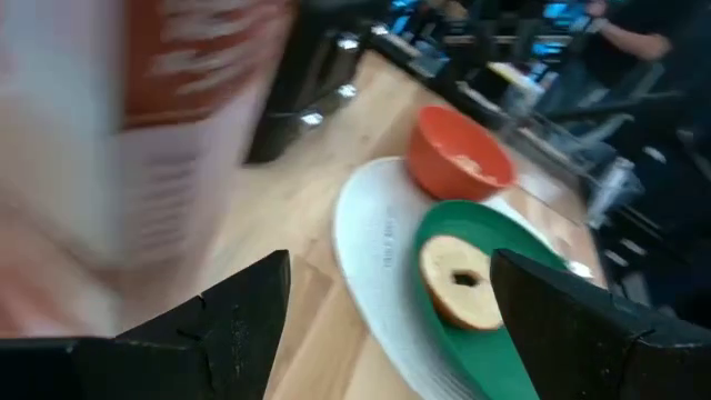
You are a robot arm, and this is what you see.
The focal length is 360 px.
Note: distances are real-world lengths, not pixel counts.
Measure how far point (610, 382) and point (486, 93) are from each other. The actual distance between point (610, 382) and point (486, 93) is close to 78.5cm.
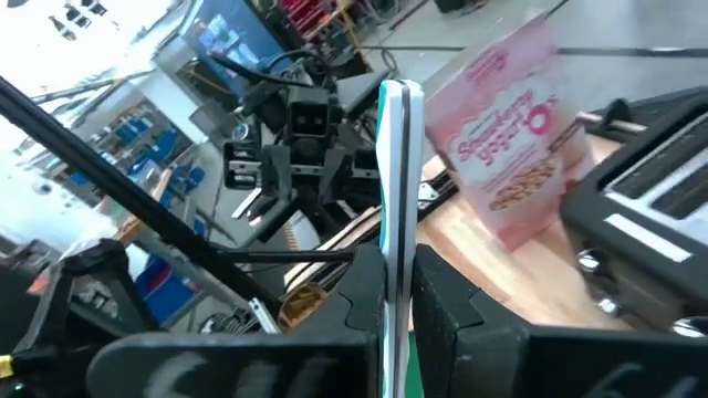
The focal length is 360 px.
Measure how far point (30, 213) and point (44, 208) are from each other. The actual distance between point (30, 213) and point (44, 208) is close to 10.9cm.
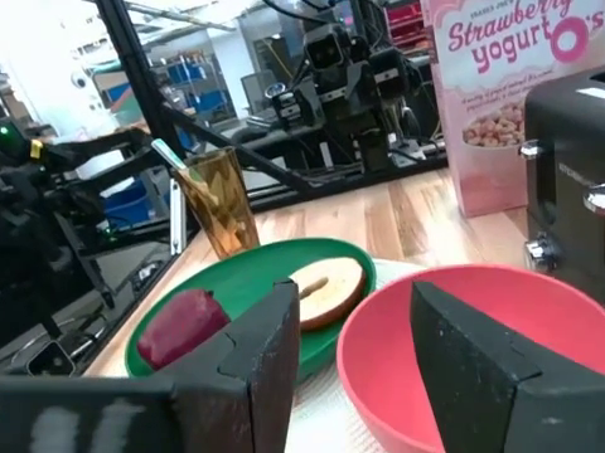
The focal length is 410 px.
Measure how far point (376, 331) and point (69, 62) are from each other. The actual distance between point (376, 331) and point (69, 62) is close to 436.7cm.
